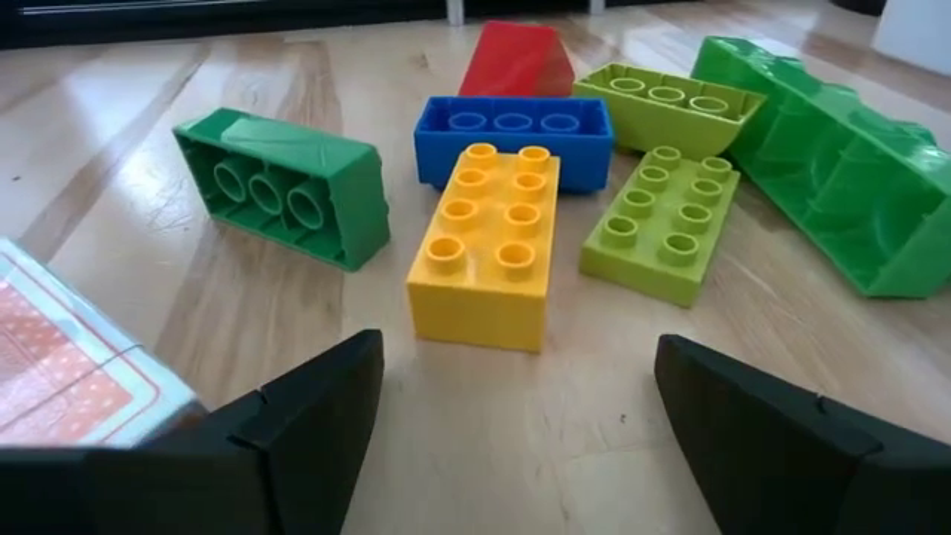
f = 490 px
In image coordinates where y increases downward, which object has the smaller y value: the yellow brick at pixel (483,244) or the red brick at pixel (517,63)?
The red brick.
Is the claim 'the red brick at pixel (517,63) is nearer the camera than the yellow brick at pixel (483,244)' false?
Yes.
